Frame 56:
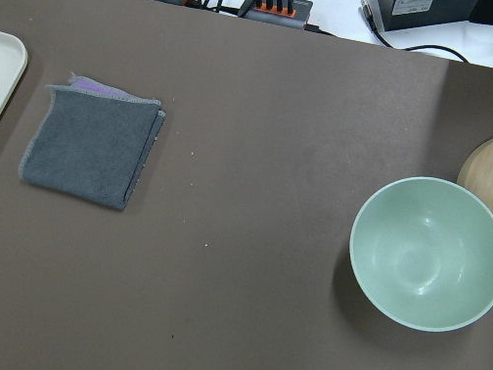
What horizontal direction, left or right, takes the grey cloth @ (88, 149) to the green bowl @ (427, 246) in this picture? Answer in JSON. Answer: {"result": "right"}
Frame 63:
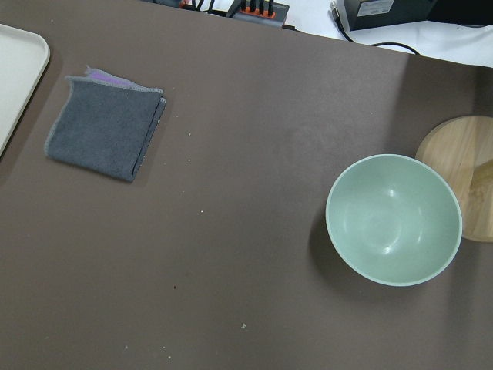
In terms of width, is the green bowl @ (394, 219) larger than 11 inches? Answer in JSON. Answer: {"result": false}
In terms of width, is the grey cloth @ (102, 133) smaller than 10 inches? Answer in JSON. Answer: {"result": true}
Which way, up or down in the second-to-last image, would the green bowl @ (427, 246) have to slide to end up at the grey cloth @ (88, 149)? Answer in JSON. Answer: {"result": "up"}
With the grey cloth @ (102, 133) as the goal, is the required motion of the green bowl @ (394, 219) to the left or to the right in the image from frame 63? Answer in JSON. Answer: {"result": "left"}
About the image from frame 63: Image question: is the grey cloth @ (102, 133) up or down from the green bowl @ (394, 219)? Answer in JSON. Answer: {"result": "up"}
